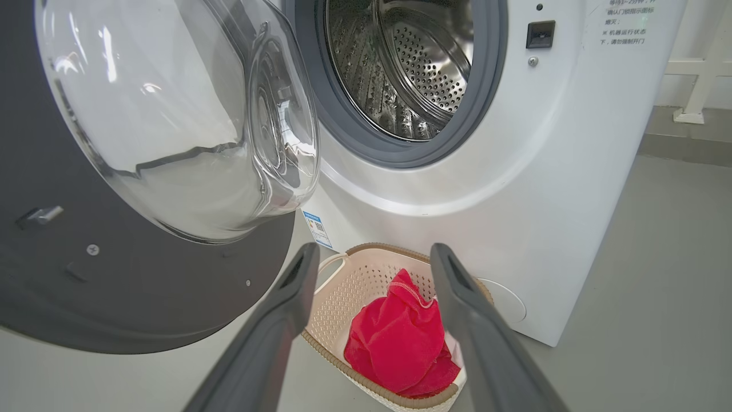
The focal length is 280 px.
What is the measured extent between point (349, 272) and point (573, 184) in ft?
1.34

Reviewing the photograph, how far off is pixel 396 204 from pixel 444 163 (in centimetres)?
13.0

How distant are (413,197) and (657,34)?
0.33 meters

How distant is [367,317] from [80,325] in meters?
0.35

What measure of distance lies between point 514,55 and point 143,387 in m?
0.85

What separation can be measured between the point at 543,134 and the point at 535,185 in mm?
60

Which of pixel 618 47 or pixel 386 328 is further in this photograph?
pixel 386 328

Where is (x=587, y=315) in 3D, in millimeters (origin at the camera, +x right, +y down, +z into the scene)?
(404, 200, 500)

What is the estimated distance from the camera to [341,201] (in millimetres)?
590

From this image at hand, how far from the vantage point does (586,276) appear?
34.3 centimetres

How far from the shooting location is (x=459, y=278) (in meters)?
0.08

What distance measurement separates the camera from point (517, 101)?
0.977 feet

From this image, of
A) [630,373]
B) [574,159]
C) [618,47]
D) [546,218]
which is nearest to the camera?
[618,47]

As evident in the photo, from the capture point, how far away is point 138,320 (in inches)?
8.42

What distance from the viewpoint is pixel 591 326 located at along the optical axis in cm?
48.3

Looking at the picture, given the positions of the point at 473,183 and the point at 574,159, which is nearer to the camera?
the point at 574,159

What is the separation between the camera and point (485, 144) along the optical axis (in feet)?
1.14

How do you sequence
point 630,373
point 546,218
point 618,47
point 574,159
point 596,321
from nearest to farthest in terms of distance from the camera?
point 618,47, point 574,159, point 546,218, point 630,373, point 596,321

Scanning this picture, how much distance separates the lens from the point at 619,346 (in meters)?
0.45

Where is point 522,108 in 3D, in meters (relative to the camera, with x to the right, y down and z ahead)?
(0.168, -0.105, 0.298)

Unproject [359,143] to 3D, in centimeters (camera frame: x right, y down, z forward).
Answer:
(-1.0, -10.8, 48.8)

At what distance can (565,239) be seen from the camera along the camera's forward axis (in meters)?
0.33

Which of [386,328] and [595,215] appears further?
[386,328]
